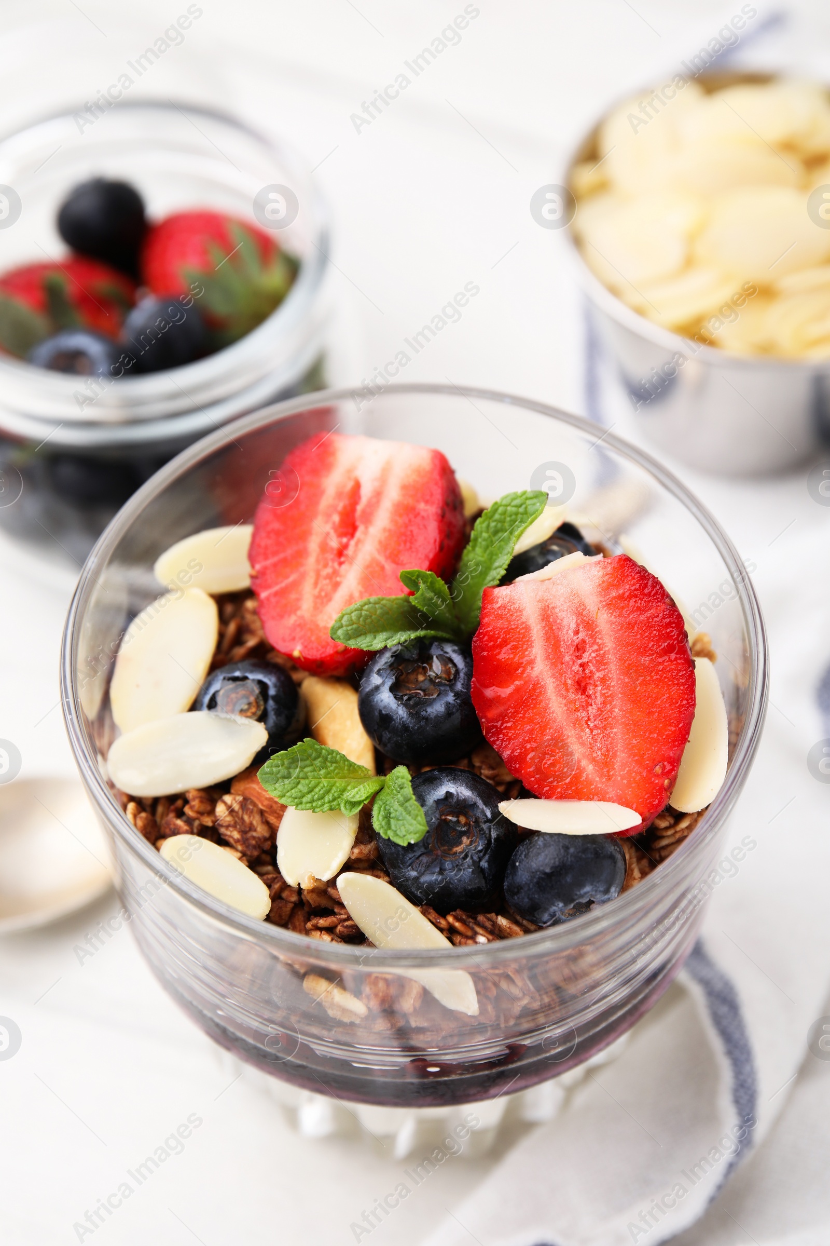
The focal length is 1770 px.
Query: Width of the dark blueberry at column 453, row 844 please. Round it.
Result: 2 cm
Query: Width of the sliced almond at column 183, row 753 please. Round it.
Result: 1 cm
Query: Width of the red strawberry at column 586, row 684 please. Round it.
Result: 3 cm
